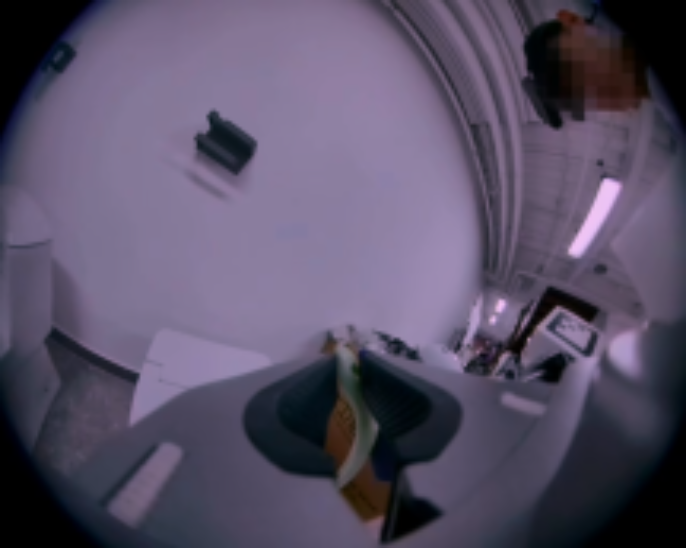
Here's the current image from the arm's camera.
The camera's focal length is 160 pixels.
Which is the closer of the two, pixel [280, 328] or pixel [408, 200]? Pixel [280, 328]
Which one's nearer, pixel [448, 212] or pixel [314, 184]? Pixel [314, 184]
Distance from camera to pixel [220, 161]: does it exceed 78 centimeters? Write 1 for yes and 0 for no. 0
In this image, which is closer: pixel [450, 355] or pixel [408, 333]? Pixel [450, 355]
